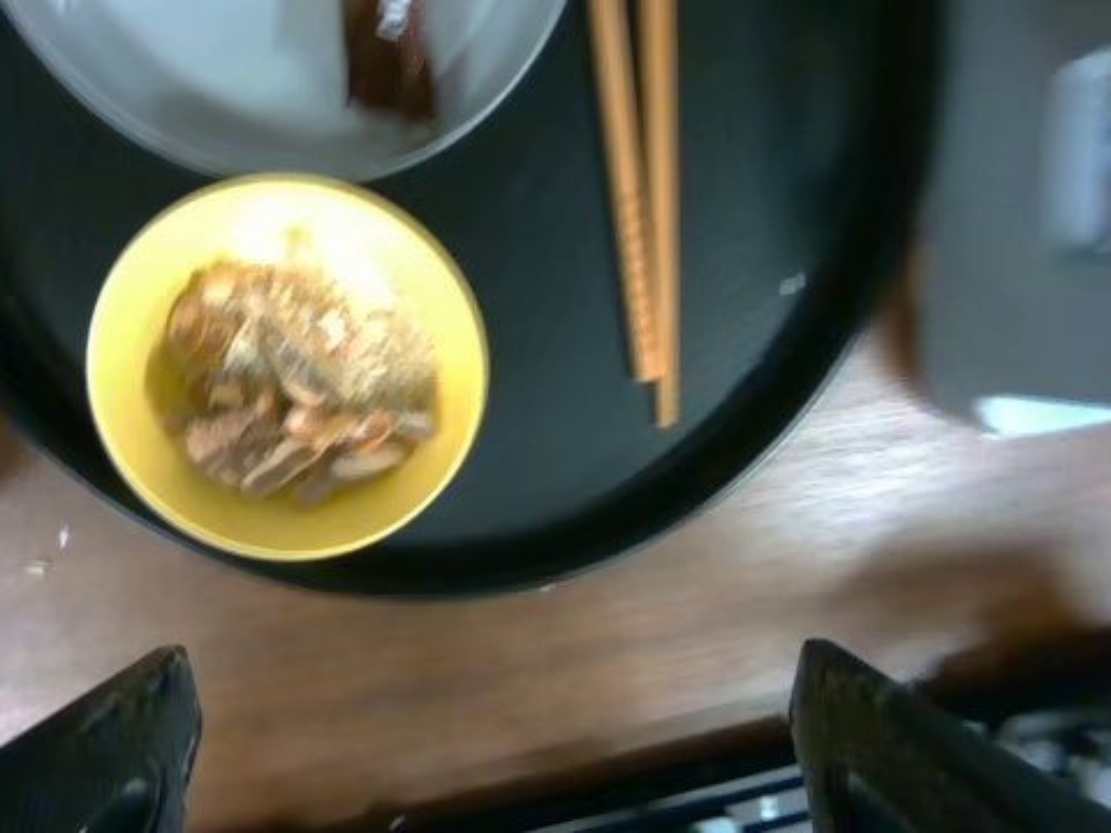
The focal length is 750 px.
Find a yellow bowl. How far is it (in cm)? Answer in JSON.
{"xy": [288, 366], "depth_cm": 26.1}
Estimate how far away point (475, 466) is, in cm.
30.2
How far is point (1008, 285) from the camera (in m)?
0.273
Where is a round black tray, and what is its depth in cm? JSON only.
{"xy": [778, 394], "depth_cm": 30.5}
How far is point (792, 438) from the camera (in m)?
0.325
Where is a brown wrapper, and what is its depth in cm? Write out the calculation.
Pixel: (387, 49)
Edge pixels: (348, 63), (426, 58)
Apparent span = √((426 − 348)² + (63 − 58)²) = 78 px
Physical span ≈ 2.5 cm
Distance = focal length × physical span ÷ apparent span = 750 × 2.5 ÷ 78 = 24.0 cm
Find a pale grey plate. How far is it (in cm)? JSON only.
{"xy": [225, 72], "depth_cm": 25.4}
